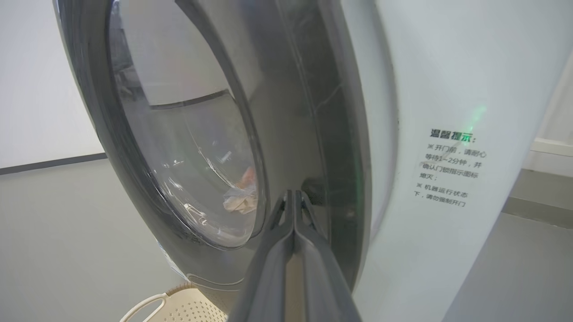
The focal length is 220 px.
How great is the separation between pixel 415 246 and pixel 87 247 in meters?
0.946

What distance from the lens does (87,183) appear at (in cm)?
104.8

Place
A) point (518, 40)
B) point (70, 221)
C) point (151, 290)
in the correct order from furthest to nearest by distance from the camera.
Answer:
point (70, 221), point (151, 290), point (518, 40)

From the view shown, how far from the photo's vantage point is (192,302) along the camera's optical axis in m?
0.413

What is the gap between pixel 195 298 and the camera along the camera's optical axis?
41.1cm

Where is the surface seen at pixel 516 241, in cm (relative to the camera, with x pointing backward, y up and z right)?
(-58.3, -23.6, 64.5)

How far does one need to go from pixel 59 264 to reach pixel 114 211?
249mm

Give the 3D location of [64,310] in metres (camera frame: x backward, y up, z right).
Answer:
(-0.501, -0.379, -0.551)

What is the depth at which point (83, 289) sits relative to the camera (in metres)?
0.555

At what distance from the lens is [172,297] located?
40.5 centimetres

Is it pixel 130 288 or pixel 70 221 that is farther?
pixel 70 221

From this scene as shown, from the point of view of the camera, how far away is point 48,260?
0.637 m

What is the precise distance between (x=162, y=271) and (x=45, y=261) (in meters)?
0.403

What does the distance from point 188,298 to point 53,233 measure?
2.439 feet

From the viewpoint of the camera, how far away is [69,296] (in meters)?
0.535

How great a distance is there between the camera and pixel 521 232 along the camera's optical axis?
605mm

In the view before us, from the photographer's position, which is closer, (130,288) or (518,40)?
(518,40)

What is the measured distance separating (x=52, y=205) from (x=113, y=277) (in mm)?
604

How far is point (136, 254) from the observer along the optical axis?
0.659 meters

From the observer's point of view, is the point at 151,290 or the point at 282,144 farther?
the point at 151,290

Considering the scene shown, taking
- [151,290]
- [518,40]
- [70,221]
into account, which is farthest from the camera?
[70,221]

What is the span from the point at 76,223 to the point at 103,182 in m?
0.305

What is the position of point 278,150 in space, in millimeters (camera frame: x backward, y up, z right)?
(-127, 4, -5)
